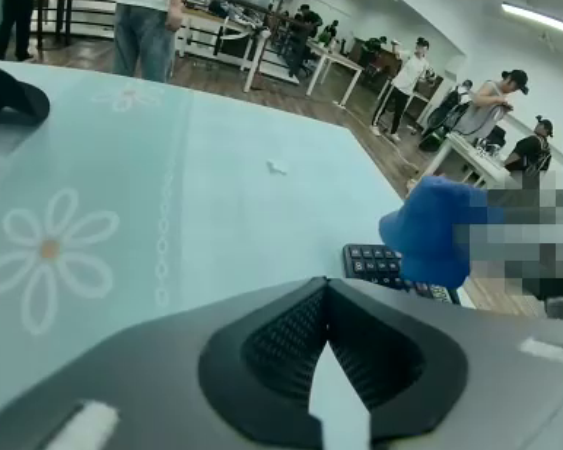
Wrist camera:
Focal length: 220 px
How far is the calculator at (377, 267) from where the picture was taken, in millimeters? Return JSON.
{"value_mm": 275}
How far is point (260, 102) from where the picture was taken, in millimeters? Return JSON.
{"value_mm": 2262}
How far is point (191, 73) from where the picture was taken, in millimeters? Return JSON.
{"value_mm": 2206}
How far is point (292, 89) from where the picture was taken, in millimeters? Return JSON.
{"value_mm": 2943}
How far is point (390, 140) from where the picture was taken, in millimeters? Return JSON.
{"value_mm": 2932}
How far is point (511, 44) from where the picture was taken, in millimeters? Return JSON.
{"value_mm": 1809}
